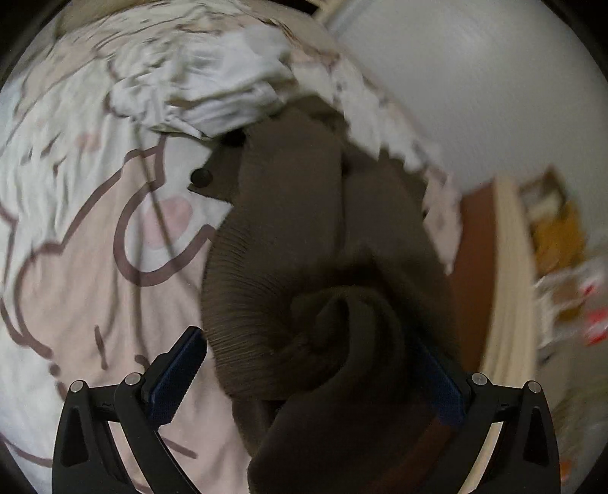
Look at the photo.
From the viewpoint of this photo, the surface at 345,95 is 11 in away.
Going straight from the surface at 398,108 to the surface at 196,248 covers 17 in.
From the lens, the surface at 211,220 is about 7 in away.
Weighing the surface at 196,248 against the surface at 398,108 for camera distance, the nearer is the surface at 196,248.
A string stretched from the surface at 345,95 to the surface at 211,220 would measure 11 in.
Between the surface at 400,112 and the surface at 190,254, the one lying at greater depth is the surface at 400,112.
